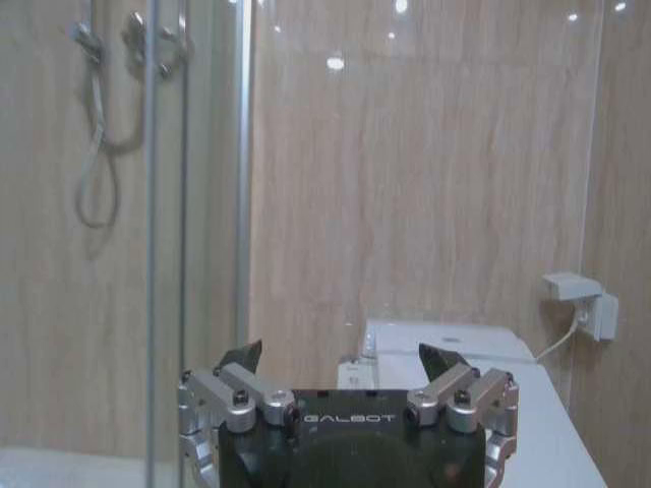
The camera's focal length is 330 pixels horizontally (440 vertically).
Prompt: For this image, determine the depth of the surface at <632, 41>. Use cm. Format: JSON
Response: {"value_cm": 87.6}

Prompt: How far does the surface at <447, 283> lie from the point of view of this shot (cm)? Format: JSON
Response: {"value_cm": 104.2}

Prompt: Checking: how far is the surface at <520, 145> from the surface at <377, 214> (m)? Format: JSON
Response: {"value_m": 0.458}

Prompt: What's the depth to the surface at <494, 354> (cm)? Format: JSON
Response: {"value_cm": 77.2}

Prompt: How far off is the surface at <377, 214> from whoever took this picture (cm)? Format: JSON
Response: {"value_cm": 103.5}

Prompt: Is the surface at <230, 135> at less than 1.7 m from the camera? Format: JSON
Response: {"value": true}

